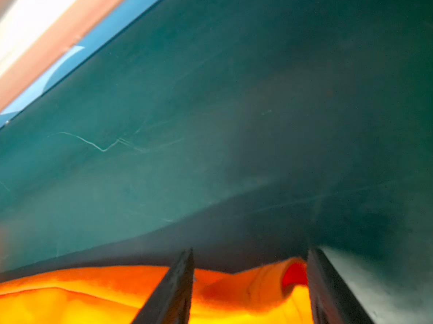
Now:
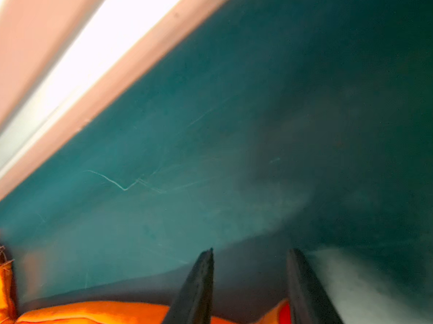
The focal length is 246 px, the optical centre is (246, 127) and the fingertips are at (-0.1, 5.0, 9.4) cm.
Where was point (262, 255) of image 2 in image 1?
[250, 207]
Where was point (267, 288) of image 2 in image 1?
[255, 238]
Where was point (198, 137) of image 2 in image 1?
[186, 92]
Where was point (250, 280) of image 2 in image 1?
[237, 233]
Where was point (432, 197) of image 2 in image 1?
[415, 140]
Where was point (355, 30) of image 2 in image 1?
out of view
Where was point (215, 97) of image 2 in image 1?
[206, 50]
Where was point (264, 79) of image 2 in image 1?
[259, 30]
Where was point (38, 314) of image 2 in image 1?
[1, 287]
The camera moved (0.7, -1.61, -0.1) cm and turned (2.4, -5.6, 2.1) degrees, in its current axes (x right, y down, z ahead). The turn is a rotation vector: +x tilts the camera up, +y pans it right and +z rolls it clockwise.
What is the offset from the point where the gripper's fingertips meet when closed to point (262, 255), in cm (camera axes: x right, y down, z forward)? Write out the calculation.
Match in image 1: (250, 207)
Lens distortion: small
With the camera's turn undone = (250, 207) rotated by (-2.4, 5.6, -2.1) degrees = (278, 219)
Parallax in y = 219 − 255 = -36 px
Pixels from centre = 219 − 127 = 92 px
Depth = (focal length × move down − pixels from centre × move ahead) / parallax = (246 × (-1.61) − 92 × (-0.1)) / (-36) = (-396.06 − (-9.2)) / (-36) = -386.86 / (-36) = 10.7 cm
Right of the camera ≈ 0.7 cm
Down from the camera ≈ 5.3 cm
From the fingertips = (right, down, depth) − fingertips = (0.7, 5.3, 10.7) − (-0.1, 5.0, 9.4) = (0.8, 0.3, 1.3) cm
Between the fingers? maybe
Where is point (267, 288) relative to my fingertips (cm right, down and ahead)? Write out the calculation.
Match in image 1: (255, 238)
Lens distortion: small
With the camera's turn undone = (255, 238) rotated by (-2.4, 5.6, -2.1) degrees = (284, 251)
Parallax in y = 251 − 288 = -37 px
Pixels from centre = 251 − 127 = 124 px
Depth = (focal length × move down − pixels from centre × move ahead) / parallax = (246 × (-1.61) − 124 × (-0.1)) / (-37) = (-396.06 − (-12.4)) / (-37) = -383.66 / (-37) = 10.4 cm
Right of the camera ≈ 0.9 cm
Down from the camera ≈ 6.4 cm
From the fingertips = (right, down, depth) − fingertips = (0.9, 6.4, 10.4) − (-0.1, 5.0, 9.4) = (1.0, 1.4, 1.0) cm
Between the fingers? maybe
